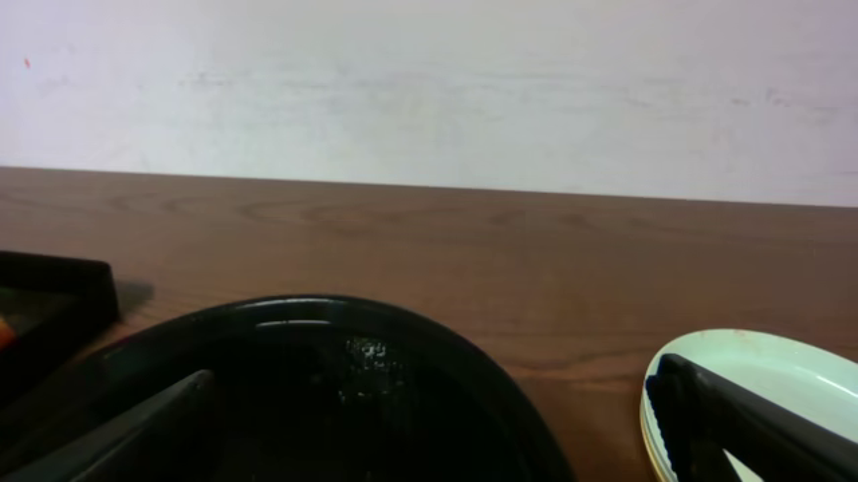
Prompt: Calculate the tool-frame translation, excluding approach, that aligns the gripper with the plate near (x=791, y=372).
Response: right by 10.1 inches / down by 5.6 inches

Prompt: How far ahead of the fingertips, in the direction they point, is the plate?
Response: 6.6 inches

